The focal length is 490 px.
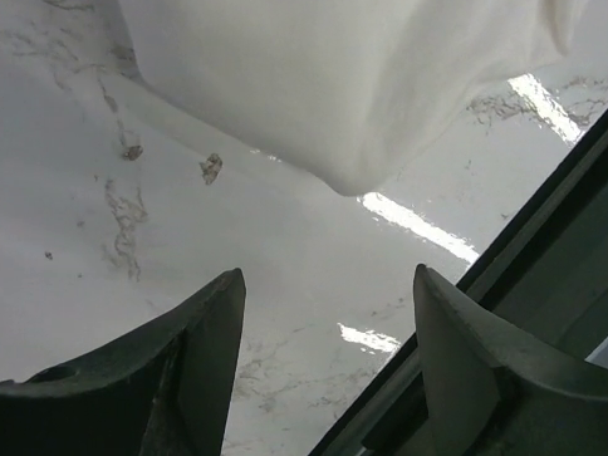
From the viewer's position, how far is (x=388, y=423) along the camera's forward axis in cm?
29.3

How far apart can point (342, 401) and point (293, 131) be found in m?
0.175

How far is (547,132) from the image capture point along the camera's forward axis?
0.206 m

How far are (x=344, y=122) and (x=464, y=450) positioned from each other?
0.283 ft

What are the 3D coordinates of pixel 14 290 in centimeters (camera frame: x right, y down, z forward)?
(-9.5, 2.1, 16.7)

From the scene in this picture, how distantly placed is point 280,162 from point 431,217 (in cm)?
7.6

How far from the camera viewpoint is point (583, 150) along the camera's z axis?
22.1 cm

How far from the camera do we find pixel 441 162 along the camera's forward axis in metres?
0.196

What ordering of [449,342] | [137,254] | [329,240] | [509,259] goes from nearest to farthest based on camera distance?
[449,342] < [137,254] < [329,240] < [509,259]

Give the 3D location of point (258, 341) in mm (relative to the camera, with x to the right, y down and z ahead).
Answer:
(-20, 49, 217)

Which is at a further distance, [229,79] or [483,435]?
[229,79]

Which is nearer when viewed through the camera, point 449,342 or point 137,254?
point 449,342

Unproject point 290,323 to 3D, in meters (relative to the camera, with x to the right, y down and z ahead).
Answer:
(-0.006, 0.042, 0.217)

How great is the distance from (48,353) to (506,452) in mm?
168

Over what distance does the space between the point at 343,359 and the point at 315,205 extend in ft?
0.308

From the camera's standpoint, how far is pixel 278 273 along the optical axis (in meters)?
0.200

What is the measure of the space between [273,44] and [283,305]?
0.119 m

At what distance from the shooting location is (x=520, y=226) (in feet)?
0.773

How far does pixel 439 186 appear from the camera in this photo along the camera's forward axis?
202 millimetres

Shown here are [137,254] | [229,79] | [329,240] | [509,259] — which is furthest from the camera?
[509,259]

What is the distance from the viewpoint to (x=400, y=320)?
0.792ft

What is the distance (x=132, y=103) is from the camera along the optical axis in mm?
146

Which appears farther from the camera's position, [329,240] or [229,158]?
[329,240]
